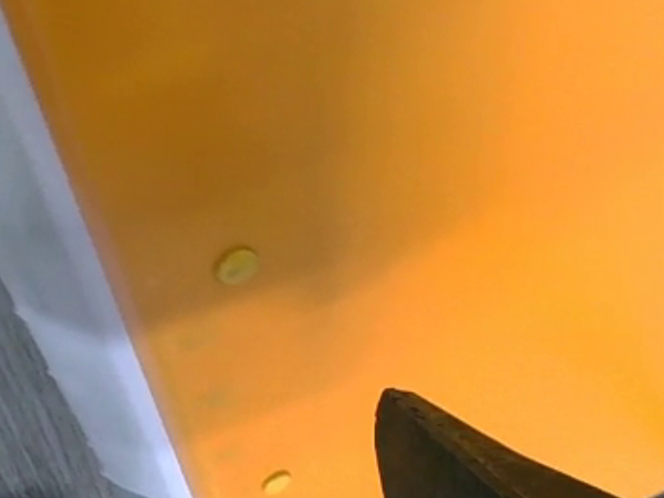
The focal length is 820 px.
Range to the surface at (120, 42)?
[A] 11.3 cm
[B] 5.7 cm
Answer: [A]
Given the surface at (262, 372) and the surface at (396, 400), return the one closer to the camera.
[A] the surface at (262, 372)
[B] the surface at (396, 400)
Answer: [B]
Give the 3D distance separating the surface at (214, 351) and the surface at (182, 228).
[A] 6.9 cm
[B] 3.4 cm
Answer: [B]
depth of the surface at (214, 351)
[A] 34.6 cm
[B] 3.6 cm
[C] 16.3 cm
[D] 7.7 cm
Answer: [C]
